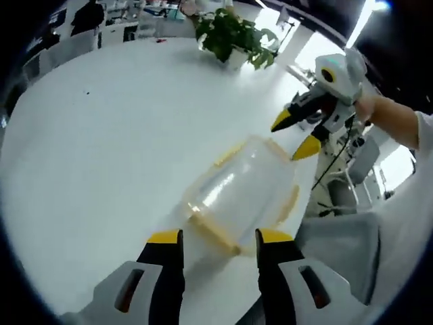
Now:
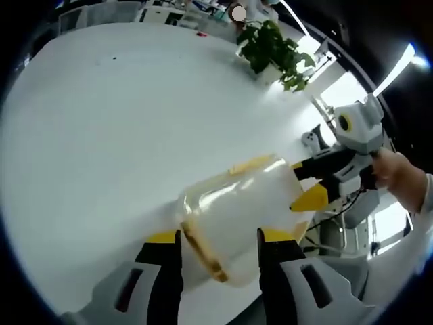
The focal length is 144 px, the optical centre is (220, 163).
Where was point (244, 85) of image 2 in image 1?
[214, 76]
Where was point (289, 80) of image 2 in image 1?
[256, 58]
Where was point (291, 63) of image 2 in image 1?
[254, 42]
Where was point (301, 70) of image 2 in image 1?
[266, 45]
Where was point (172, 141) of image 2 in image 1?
[162, 150]
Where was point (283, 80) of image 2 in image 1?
[251, 60]
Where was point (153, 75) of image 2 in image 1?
[128, 96]
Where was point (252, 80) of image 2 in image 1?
[221, 69]
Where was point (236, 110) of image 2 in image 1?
[212, 103]
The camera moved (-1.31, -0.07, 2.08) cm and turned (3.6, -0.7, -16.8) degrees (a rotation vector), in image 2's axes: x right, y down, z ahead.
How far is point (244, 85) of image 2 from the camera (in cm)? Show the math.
In image 1: (214, 76)
Lens distortion: too large to triangulate
Depth by eye ≈ 45.3 cm
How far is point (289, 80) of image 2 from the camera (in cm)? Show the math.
In image 1: (256, 58)
Lens distortion: too large to triangulate
Depth by eye ≈ 52.1 cm
